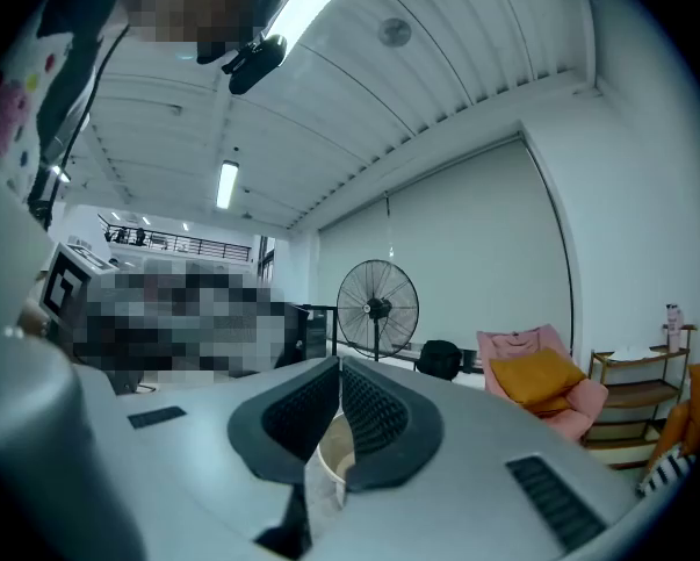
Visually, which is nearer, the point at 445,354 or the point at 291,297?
the point at 445,354

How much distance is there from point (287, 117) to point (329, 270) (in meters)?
2.357

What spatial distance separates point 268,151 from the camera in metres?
1.769

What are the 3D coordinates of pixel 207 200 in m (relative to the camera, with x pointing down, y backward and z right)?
(-1.458, -2.494, -2.608)

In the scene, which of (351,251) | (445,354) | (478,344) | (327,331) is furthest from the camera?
(351,251)

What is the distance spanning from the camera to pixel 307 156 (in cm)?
192.7

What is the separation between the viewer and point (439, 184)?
67.36 inches

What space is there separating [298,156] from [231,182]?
0.927 meters

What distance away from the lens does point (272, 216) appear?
340.4 centimetres

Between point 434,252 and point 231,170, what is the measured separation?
8.051 feet

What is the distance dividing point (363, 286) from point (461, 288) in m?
0.960

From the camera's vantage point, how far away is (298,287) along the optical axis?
11.812 feet

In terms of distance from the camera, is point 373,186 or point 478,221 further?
point 373,186

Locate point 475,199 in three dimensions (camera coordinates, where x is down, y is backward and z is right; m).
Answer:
(-0.781, -1.425, 1.229)

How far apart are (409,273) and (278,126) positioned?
87.23 inches

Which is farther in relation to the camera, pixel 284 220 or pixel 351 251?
pixel 284 220

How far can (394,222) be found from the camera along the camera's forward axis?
7.190ft

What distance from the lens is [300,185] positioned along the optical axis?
98.43 inches

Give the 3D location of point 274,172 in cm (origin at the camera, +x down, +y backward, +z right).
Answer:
(-154.9, -215.7, -107.6)

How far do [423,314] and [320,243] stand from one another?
7.818 ft

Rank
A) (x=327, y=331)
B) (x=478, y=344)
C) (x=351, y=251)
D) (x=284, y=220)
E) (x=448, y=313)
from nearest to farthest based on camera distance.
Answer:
(x=478, y=344) → (x=448, y=313) → (x=327, y=331) → (x=351, y=251) → (x=284, y=220)

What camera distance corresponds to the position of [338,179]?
7.954 feet

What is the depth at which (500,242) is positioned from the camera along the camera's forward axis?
49.80 inches
